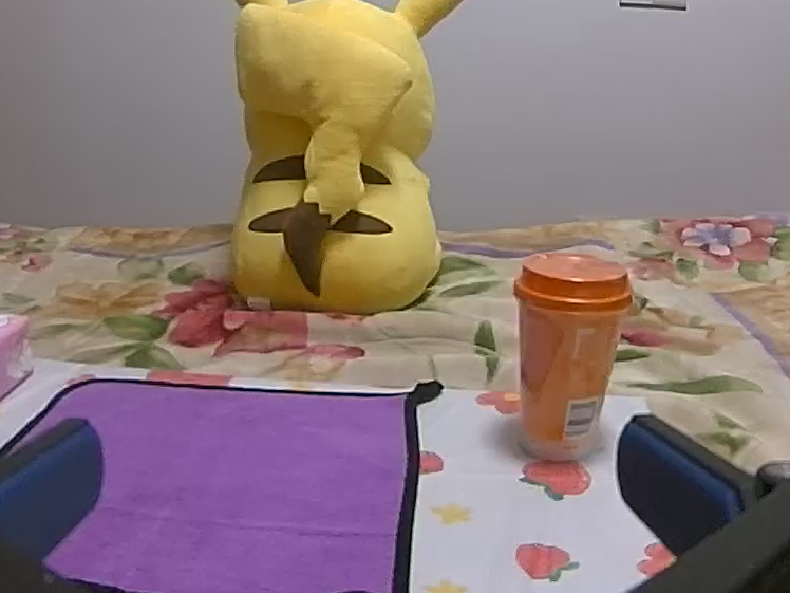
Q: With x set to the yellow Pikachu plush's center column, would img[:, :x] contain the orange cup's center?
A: no
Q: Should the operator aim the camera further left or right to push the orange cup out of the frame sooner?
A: left
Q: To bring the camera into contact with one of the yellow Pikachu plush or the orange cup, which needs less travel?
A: the orange cup
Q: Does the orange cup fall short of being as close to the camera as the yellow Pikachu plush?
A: no
